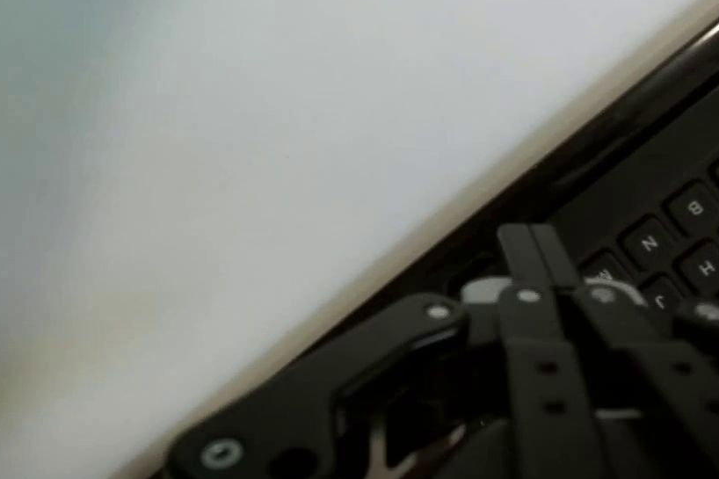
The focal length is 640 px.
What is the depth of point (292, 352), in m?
0.24
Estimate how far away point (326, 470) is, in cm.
8.7
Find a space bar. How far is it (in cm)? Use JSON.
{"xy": [637, 184], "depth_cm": 21.1}
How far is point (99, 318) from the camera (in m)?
0.23
